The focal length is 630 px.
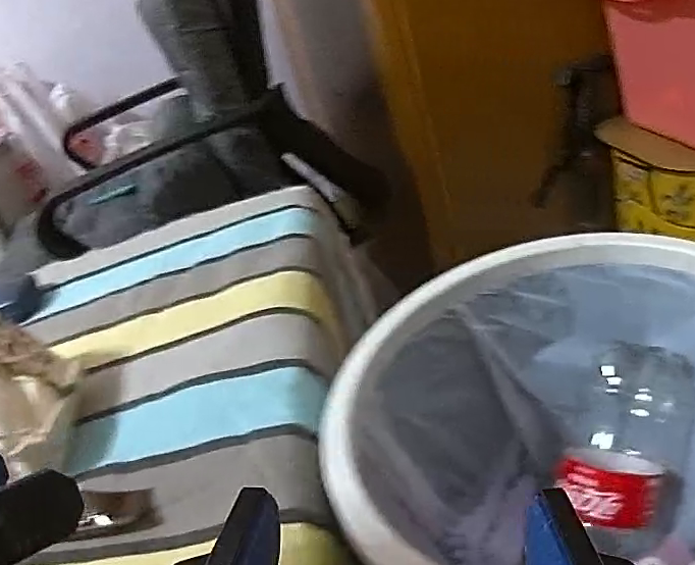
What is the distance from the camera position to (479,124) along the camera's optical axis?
72.1cm

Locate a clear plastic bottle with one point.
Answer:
[626,448]

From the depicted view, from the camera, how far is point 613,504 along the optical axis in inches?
11.52

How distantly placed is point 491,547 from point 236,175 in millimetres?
504

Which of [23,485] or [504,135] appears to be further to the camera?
[504,135]

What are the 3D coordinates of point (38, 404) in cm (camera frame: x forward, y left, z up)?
(33.5, 18.4, -6.7)

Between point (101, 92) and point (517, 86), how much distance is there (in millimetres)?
956

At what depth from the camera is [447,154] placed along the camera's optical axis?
2.395 feet

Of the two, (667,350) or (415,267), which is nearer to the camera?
(667,350)

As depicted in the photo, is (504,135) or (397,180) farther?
(397,180)

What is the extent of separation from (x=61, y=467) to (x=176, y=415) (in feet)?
0.247

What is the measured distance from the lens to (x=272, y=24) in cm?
124.5

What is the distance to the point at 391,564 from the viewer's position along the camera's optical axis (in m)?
0.203

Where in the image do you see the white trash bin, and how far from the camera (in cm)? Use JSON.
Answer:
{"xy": [350, 388], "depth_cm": 29.3}

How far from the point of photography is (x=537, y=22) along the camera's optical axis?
67.5 centimetres

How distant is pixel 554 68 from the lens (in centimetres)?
70.7

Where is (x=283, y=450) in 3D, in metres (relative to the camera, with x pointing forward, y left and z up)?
(0.277, 0.029, -0.075)

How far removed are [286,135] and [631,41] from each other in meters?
0.402

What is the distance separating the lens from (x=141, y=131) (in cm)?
126.0
